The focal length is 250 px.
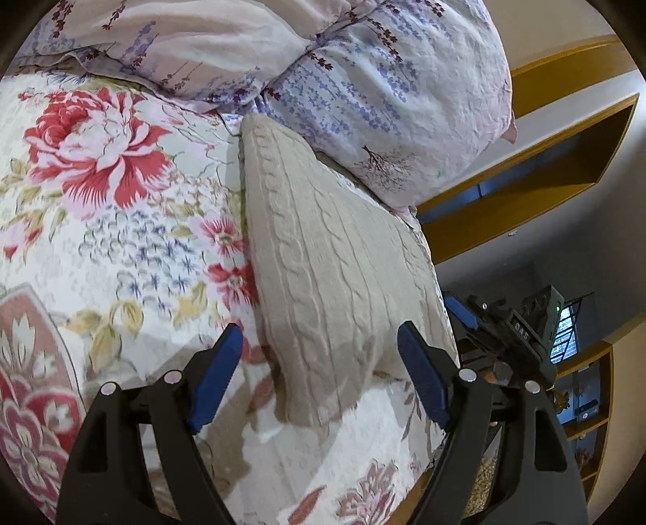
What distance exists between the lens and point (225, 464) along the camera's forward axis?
9.5 cm

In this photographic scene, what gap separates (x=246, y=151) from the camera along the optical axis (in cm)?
18.7

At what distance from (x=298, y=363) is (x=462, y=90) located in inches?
15.94

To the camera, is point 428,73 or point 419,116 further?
point 419,116

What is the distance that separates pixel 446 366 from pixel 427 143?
1.189ft

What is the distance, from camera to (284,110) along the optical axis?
25.1cm

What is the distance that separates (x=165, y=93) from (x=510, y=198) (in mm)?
1957

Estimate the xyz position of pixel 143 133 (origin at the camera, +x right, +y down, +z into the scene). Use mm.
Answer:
(-132, -97, 129)

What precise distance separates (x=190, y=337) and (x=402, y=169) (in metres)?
0.390

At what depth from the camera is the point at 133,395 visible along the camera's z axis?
61 millimetres

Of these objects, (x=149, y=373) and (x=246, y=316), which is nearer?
(x=149, y=373)

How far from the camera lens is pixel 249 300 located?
0.163m

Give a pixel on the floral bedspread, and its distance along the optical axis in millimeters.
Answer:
(121,226), 103 millimeters

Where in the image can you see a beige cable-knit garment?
[323, 259]

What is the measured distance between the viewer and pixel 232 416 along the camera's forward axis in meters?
0.115

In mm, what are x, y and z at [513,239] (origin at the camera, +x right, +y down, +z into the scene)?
(1540, -201, 1553)

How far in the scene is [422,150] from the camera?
1.135 feet

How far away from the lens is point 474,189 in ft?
4.745

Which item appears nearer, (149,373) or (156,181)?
(149,373)
